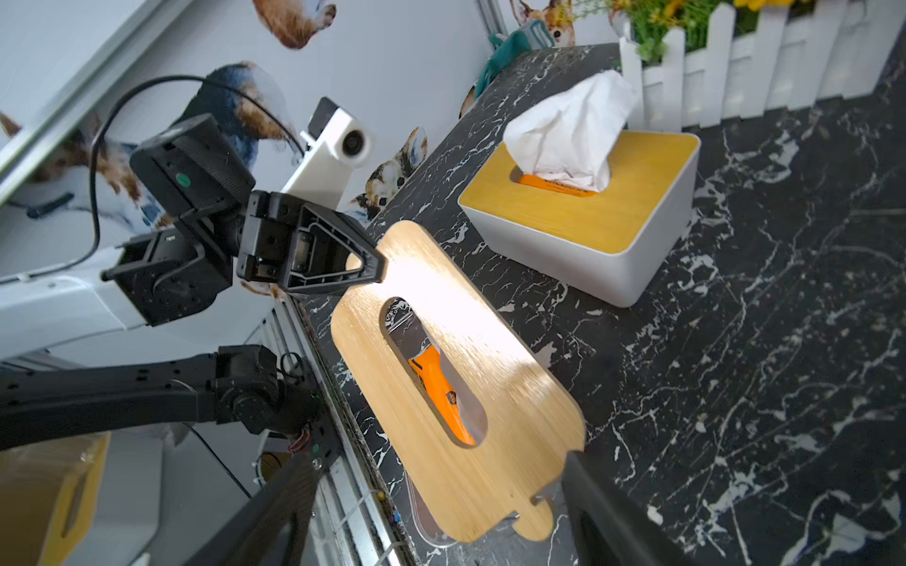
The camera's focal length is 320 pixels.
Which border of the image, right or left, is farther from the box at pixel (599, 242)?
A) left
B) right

A

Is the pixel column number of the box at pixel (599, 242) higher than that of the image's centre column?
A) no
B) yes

B

